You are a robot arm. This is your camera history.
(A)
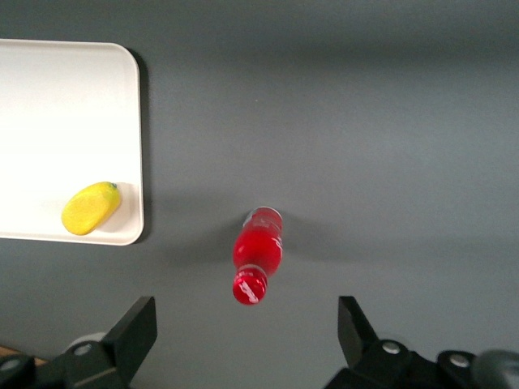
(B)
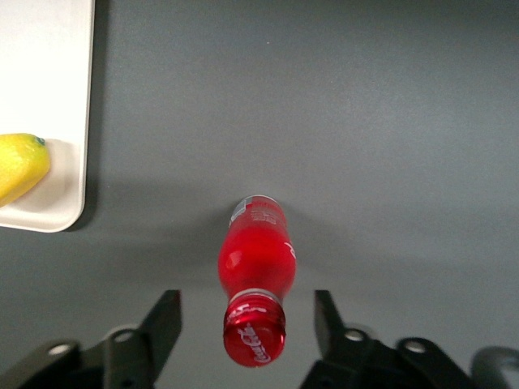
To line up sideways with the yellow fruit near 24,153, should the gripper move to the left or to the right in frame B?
left
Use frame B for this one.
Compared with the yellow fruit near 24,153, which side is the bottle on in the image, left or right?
right
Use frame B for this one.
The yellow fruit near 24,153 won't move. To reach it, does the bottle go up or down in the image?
up
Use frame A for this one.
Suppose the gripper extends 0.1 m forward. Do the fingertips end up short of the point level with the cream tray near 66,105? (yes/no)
yes
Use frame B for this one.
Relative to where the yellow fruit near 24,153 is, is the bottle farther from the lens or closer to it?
closer
